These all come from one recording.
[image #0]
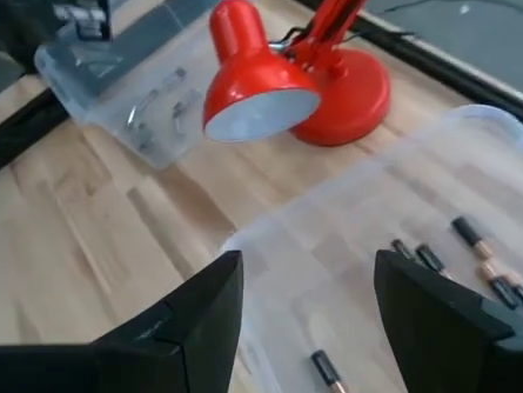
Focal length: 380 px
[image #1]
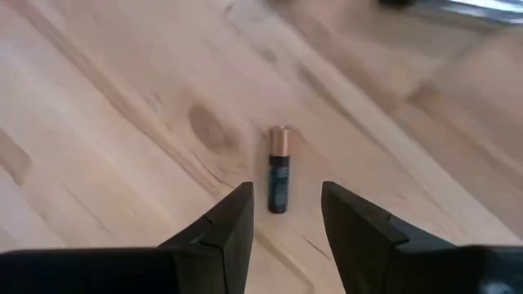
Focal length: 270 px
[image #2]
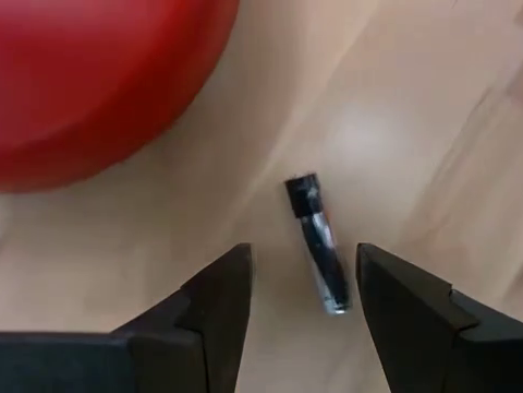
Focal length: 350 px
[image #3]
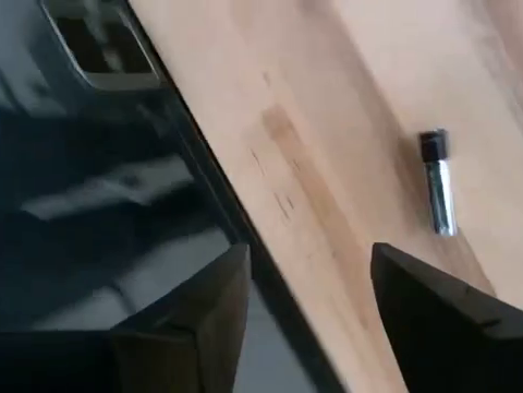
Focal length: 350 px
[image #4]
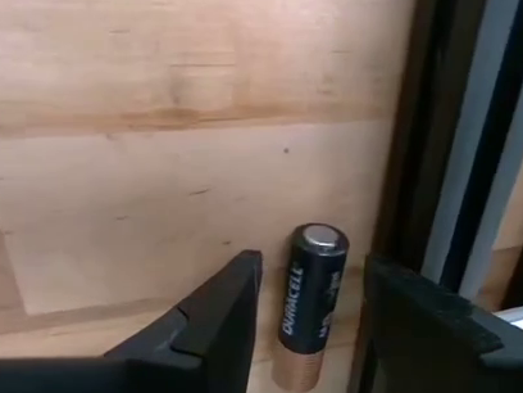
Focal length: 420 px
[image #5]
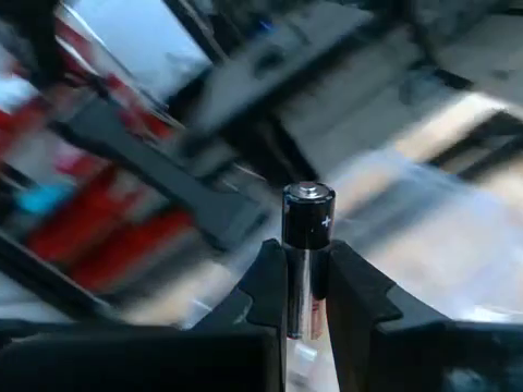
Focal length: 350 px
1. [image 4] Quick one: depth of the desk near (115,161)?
0.084 m
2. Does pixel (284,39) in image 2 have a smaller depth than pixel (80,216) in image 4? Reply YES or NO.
NO
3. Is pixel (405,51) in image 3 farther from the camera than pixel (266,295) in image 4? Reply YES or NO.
YES
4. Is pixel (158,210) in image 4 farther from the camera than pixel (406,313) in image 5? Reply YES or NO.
YES
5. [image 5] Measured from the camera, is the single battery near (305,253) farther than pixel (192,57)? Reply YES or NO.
NO
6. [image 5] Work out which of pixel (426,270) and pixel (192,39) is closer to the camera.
pixel (426,270)
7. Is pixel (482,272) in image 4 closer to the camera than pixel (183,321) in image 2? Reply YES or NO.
NO
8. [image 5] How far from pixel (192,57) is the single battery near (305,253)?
2.789 m
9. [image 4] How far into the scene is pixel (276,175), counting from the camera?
0.094 m
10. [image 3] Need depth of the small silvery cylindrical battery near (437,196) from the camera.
0.146 m
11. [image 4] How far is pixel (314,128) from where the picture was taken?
0.091 m
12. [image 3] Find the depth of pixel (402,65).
0.144 m
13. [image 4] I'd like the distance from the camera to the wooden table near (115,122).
0.080 m
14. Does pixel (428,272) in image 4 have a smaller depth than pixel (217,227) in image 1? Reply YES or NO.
NO
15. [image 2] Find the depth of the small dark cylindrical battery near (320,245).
0.106 m
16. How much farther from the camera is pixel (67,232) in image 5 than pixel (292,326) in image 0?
1.974 m
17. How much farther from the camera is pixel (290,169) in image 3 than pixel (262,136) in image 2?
0.073 m
